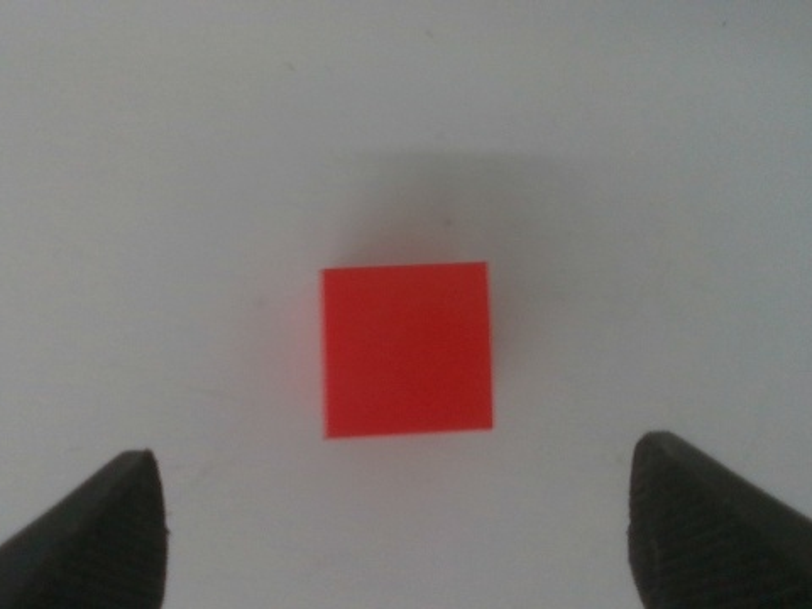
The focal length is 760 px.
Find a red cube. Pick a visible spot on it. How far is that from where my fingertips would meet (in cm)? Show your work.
Where the fingertips would meet: pixel (411, 492), depth ≈ 11.9 cm
Red cube: pixel (408, 349), depth ≈ 22.7 cm
Ahead = object depth − fingertip depth = 22.7 − 11.9 = 10.8 cm
Right of the fingertips ≈ 0.3 cm
Down from the fingertips ≈ -1.6 cm
Total distance = √(ahead² + right² + down²) = √(10.8² + 0.3² + (-1.6)²) = 10.9 cm
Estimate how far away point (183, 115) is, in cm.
27.8
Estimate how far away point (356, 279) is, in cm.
22.7
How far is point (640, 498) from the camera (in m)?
0.11
